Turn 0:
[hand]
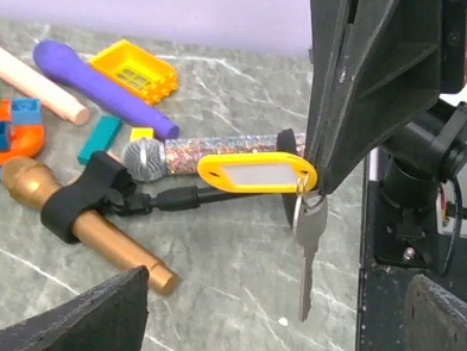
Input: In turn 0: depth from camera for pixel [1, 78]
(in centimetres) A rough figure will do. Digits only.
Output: 72
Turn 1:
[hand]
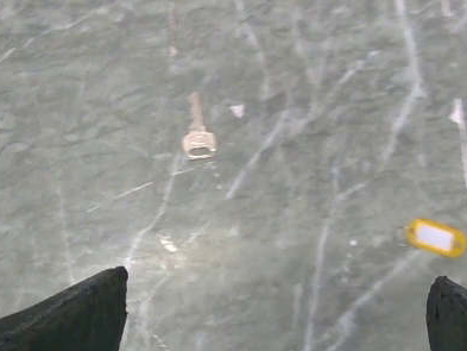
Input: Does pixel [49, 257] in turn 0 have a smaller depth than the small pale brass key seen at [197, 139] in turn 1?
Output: nope
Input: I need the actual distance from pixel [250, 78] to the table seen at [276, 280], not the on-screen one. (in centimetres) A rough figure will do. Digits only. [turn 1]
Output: 16
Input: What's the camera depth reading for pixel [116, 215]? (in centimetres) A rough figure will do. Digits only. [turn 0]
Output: 58
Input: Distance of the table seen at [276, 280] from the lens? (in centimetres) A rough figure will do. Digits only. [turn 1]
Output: 38
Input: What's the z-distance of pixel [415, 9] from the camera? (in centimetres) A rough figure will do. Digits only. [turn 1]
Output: 42
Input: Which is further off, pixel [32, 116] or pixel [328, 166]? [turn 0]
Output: pixel [32, 116]
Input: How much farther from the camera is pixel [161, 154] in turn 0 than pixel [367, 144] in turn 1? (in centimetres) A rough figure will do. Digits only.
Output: 19
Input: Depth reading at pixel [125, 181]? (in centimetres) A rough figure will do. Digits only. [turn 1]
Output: 40
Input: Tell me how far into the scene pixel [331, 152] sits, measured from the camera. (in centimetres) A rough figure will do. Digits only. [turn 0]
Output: 18
